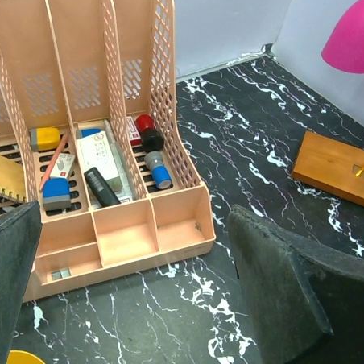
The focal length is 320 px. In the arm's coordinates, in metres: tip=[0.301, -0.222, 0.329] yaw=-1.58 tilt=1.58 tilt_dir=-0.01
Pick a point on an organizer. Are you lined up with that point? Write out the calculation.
Organizer: at (167, 98)
Where the gripper would land if lowered vertically: (126, 352)
Offset right in the image: about 0.054 m
Offset up in the image: about 0.342 m
Image right, in the arm's axes = (cos(yaw), sin(yaw)) = (cos(-1.58), sin(-1.58)) = (-0.009, -1.000)
Image up, in the arm's axes = (-sin(yaw), cos(yaw)) = (1.000, -0.009)
Move = offset right * image right + offset up * image up = 0.054 * (-0.009, -1.000) + 0.342 * (1.000, -0.009) = (0.342, -0.057) m
New position = tip + move = (0.301, -0.222) + (0.342, -0.057) = (0.643, -0.279) m
Length of the move = sqrt(0.342^2 + (-0.057)^2) = 0.347 m
Lined up (within 0.02 m)? 0.347 >= 0.02, so no
